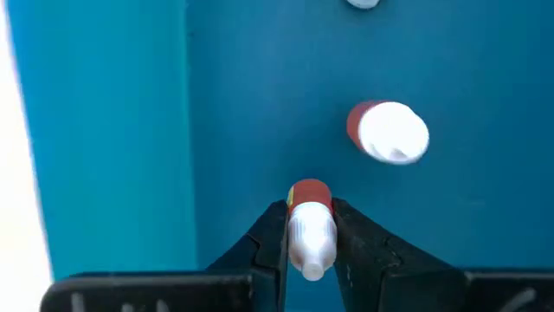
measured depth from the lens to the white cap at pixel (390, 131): 7.8 centimetres
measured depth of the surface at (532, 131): 11.5 centimetres
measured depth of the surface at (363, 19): 11.4 centimetres
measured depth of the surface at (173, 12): 11.8 centimetres
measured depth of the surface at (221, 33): 12.2 centimetres
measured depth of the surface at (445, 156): 12.2 centimetres
